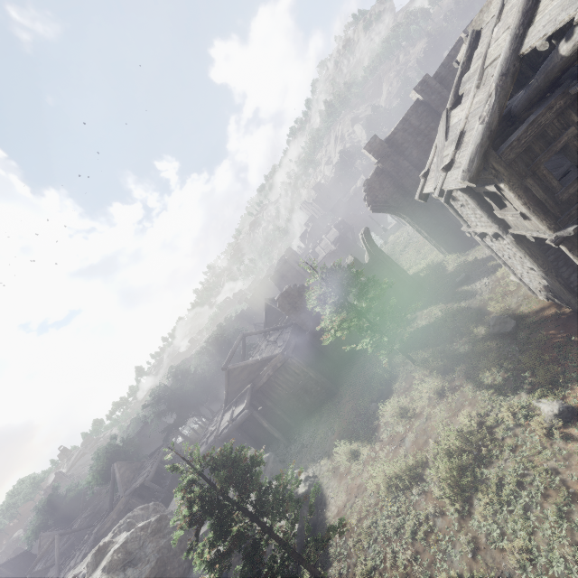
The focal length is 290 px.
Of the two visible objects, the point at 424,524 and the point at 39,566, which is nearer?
the point at 424,524

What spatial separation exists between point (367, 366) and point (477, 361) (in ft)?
30.9

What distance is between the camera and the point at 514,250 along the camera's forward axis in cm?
1128

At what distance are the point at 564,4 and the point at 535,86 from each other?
89.0 inches

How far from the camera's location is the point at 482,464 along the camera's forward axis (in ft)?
32.8

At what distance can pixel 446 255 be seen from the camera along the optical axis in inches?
945

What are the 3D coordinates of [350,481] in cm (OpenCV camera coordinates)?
(308, 960, 1438)

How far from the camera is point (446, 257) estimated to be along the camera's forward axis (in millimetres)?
23500

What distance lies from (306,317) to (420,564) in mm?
17405

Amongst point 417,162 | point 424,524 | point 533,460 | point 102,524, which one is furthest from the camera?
point 102,524

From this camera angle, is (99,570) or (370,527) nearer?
(370,527)

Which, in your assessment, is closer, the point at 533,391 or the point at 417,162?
the point at 533,391

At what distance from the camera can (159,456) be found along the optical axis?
39281 mm

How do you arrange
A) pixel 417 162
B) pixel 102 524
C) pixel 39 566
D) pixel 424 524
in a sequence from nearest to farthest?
pixel 424 524 < pixel 417 162 < pixel 102 524 < pixel 39 566

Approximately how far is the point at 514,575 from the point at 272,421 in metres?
19.8

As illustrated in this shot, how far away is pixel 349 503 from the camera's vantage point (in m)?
13.4

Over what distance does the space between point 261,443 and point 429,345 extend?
17.7 metres

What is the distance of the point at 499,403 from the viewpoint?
11.2 m

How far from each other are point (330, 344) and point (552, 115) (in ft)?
67.3

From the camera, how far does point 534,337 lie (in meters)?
12.1

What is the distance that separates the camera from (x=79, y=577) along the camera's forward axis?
14.8 metres

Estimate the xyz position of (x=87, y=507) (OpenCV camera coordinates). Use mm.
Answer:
(-41186, 44503, 58969)

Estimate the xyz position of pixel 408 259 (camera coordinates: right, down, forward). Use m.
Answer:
(13.42, -3.29, 32.41)
